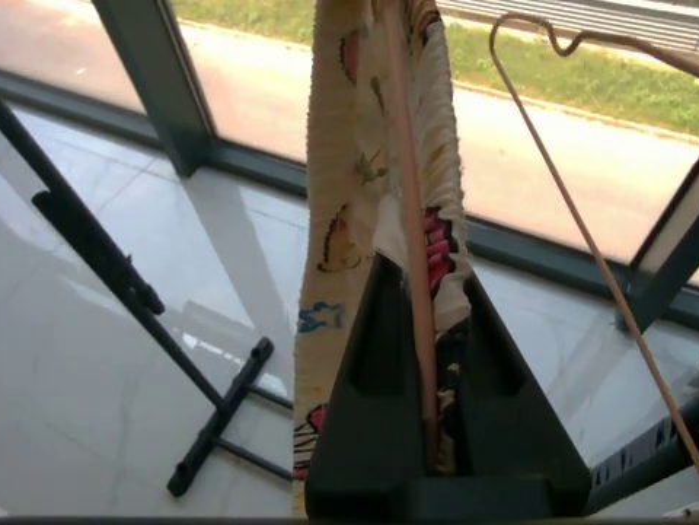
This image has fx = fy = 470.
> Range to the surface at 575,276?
3.8ft
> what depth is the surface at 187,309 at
4.4ft
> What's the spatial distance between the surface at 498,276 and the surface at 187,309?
2.8ft
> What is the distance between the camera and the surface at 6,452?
4.0ft
